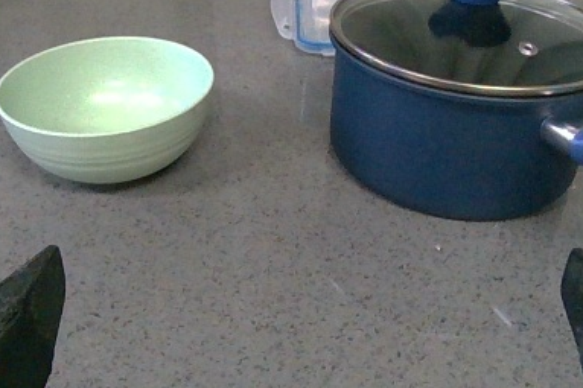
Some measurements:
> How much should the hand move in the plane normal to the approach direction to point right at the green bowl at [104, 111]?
Left: 11.4 centimetres, down: 13.8 centimetres.
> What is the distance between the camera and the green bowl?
Roughly 43.4 centimetres.
